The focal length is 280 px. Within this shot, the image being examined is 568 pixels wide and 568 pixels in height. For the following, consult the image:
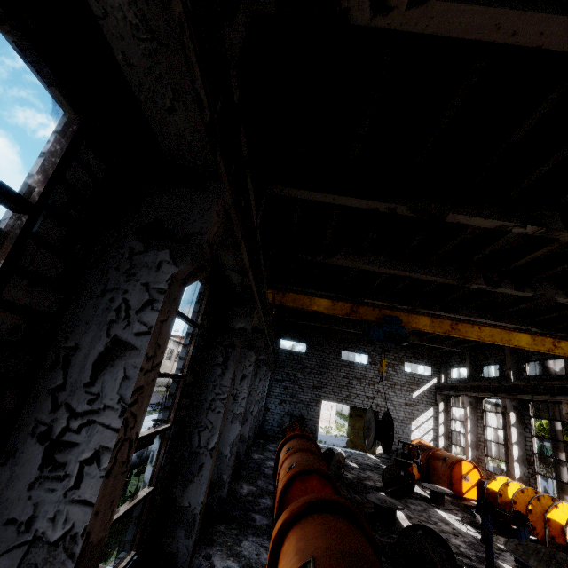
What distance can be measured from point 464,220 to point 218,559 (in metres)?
11.6

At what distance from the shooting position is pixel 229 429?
10.3 metres

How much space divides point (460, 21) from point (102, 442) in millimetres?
6829

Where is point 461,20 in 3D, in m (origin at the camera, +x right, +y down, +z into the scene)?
(2.65, -3.91, 4.22)

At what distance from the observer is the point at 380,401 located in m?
27.5

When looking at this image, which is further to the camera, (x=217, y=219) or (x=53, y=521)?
(x=217, y=219)

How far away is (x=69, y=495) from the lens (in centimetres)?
206

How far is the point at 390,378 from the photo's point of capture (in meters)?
28.3

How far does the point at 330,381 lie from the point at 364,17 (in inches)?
1088

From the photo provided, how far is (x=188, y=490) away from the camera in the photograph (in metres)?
5.95

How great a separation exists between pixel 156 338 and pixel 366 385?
28.7m

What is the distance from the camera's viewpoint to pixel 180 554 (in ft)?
18.4

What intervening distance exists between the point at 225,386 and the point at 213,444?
121cm

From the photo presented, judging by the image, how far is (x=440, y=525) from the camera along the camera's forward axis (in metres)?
12.8

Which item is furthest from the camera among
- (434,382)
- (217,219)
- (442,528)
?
(434,382)

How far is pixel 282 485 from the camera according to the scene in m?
9.27

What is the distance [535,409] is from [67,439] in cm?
8778

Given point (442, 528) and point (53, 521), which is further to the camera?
point (442, 528)

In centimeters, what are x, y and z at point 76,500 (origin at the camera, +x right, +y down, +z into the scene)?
(-150, 157, 205)

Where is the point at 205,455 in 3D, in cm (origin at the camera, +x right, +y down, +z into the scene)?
(-170, 373, 616)

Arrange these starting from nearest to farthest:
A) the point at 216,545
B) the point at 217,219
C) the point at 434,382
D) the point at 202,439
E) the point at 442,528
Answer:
the point at 217,219
the point at 202,439
the point at 216,545
the point at 442,528
the point at 434,382

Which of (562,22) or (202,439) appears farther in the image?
(202,439)

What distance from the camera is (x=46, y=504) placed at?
2041 millimetres
